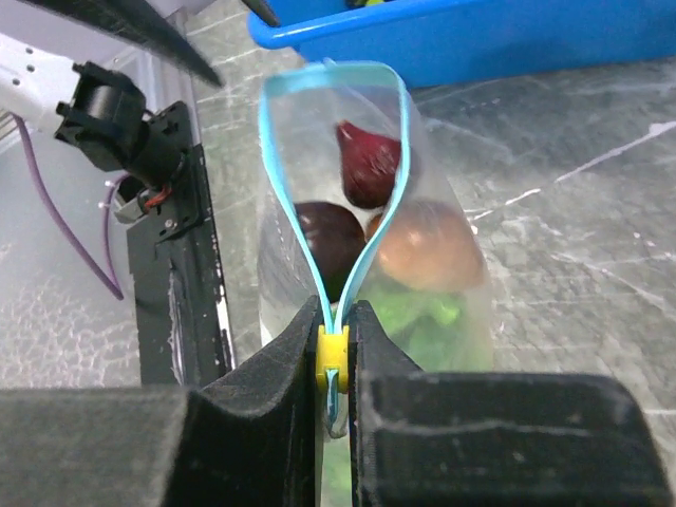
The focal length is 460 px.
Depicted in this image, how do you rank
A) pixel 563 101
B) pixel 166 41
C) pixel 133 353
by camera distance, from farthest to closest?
pixel 133 353
pixel 563 101
pixel 166 41

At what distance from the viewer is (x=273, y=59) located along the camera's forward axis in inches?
22.77

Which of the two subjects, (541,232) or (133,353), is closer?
(541,232)

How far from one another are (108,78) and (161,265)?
203mm

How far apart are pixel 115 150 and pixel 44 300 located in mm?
262

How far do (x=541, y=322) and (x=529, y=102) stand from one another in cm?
19.9

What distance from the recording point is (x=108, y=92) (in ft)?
1.525

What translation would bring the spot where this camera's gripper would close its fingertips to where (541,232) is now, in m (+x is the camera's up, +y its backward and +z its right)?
(0.035, -0.211, 0.162)

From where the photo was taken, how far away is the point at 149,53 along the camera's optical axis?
2.329 feet

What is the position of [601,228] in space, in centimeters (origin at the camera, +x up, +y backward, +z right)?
(1.9, -34.1, 20.3)

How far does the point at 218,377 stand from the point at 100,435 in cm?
44.6

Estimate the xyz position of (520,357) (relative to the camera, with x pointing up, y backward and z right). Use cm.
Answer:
(-7.8, -33.7, 13.7)

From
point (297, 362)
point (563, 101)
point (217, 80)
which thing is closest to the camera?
point (297, 362)

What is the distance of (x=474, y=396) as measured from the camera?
32mm

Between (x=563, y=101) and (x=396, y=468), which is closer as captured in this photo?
(x=396, y=468)

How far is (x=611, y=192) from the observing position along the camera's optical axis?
1.135 ft

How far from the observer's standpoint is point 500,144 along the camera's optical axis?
15.81 inches

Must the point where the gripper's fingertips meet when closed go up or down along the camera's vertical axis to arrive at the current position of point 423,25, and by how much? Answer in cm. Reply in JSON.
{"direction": "up", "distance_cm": 19.7}

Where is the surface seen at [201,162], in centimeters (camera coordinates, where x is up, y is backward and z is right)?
(11.2, -57.0, -16.7)

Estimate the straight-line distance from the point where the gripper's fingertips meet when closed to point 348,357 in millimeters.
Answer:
58

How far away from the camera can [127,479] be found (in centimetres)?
3.0

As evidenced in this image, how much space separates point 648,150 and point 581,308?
0.137 metres

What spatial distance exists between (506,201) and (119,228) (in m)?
0.470

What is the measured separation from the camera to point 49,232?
660 mm

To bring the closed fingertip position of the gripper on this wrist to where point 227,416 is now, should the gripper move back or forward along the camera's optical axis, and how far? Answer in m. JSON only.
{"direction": "back", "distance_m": 0.110}

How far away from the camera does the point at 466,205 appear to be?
1.299 feet

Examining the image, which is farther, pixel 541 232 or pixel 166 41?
pixel 541 232
